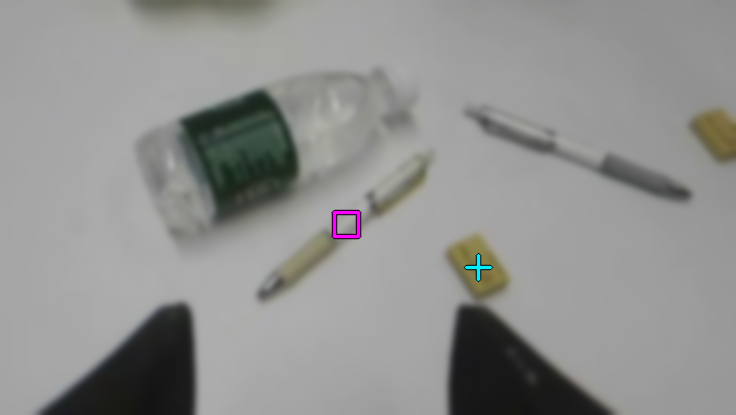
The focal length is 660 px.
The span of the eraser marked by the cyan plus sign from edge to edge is 1 inch.
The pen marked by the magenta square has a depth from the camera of 15 inches.
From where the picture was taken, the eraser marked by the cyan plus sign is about 15 inches away.
